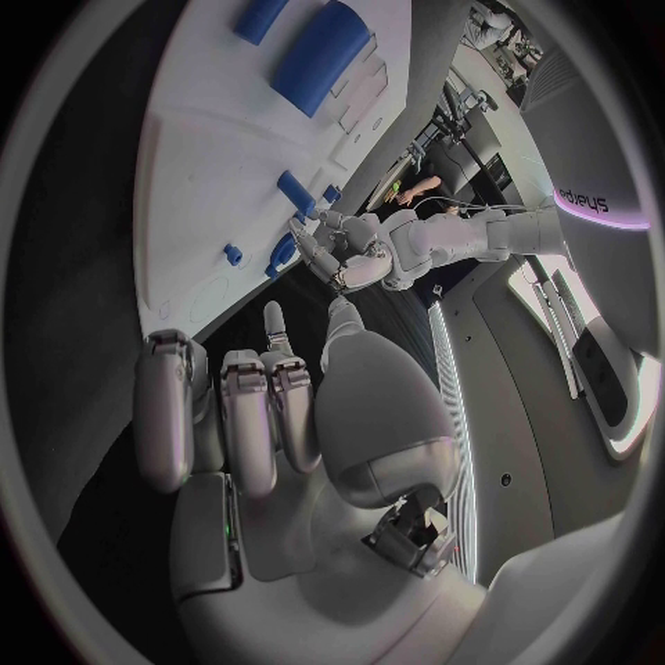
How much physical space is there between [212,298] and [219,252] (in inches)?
3.35

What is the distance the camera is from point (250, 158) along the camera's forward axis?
0.10 meters

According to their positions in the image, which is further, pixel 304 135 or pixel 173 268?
pixel 304 135

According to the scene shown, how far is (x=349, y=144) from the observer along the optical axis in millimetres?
218

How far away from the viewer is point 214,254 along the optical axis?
137 mm

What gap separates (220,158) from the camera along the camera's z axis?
3.14 inches

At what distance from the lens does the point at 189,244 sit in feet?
0.33

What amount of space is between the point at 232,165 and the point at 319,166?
0.16 metres

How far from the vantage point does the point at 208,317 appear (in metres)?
0.23

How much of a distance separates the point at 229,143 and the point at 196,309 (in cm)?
16.1

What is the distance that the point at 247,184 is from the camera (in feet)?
0.38

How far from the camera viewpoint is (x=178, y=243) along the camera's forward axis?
0.300 ft

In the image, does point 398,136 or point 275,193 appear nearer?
point 275,193

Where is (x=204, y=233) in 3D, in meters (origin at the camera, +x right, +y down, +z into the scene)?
(-0.090, -0.058, 0.110)

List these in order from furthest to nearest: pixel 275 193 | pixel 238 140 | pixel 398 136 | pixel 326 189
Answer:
pixel 398 136 → pixel 326 189 → pixel 275 193 → pixel 238 140

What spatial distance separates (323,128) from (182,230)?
0.537 ft

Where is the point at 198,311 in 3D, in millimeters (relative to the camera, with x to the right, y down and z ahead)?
(-158, -21, 194)

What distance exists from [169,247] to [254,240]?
0.376 feet

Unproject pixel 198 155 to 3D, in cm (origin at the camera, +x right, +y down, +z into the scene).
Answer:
(-6.8, -7.4, 6.6)

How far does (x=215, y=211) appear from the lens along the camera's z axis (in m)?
0.11

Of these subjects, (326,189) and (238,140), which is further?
(326,189)

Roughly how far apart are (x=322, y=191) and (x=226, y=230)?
203 millimetres

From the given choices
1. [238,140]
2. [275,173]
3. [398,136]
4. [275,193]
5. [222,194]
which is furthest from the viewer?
[398,136]
